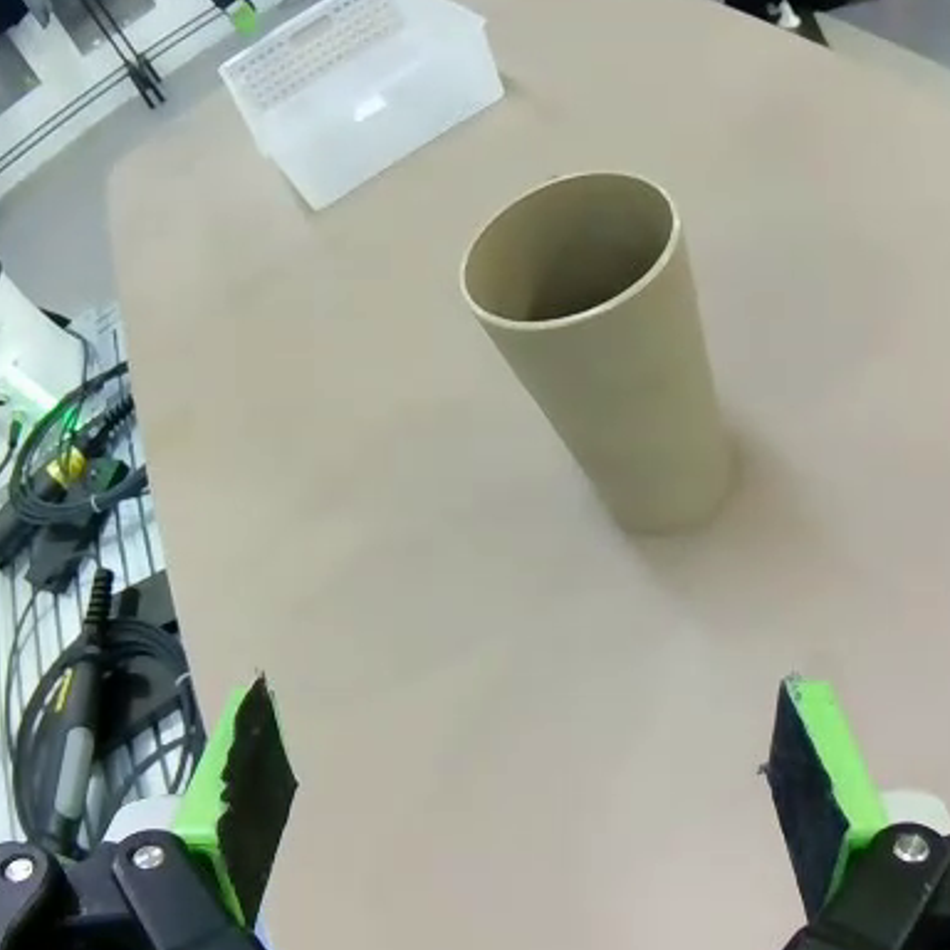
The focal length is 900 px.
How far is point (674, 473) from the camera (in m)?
0.38
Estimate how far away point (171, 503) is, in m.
0.56
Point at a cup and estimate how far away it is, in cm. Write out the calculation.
Position in the image: (599, 352)
Opposite edges: (518, 379), (704, 336)
Apparent span = sqrt((704 - 518)**2 + (379 - 336)**2) = 191 px
Physical span ~ 7.3 cm
Depth = focal length * physical span / apparent span = 900 * 7.3 / 191 = 34.4 cm
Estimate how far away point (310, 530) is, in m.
0.50
